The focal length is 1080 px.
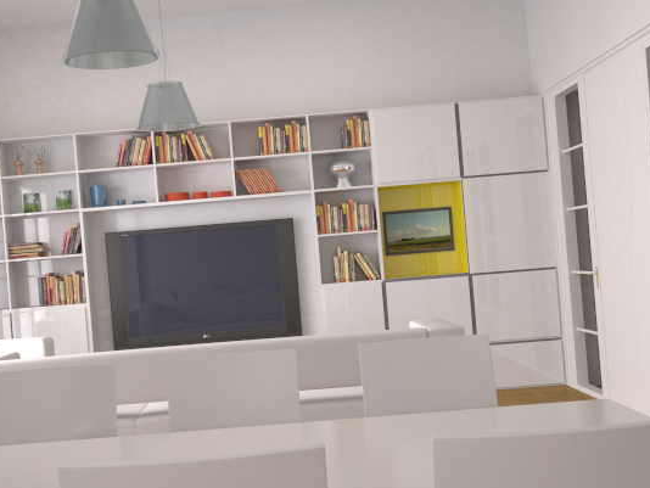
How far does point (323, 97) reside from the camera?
9647 millimetres

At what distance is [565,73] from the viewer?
8550 millimetres

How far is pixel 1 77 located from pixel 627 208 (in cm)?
552

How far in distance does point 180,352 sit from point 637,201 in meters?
3.37

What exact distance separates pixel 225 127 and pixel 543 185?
2.79 metres

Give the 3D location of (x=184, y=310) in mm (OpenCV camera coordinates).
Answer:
(-1234, 587, 9401)

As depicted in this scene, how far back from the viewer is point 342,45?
31.7 ft

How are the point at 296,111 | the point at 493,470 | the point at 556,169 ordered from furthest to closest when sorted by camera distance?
the point at 296,111, the point at 556,169, the point at 493,470

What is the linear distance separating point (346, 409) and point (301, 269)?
13.7ft

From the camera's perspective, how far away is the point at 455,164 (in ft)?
30.5

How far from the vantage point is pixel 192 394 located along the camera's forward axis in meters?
3.88

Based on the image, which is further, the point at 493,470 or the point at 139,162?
the point at 139,162

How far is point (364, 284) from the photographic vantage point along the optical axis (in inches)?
365

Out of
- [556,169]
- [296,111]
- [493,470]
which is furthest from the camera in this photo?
[296,111]

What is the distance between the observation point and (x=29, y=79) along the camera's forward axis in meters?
9.55

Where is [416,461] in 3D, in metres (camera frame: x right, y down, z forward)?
(0.23, 0.55, 2.72)

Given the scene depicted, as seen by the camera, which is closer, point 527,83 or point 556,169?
point 556,169

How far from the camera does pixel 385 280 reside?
9.28 metres

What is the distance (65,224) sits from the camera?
9.46 metres

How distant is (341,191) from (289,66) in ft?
3.99

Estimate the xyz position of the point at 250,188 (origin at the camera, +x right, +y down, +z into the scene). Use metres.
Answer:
(-0.65, -0.48, 9.28)

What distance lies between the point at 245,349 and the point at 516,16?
5.44 m

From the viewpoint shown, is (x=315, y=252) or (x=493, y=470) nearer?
(x=493, y=470)
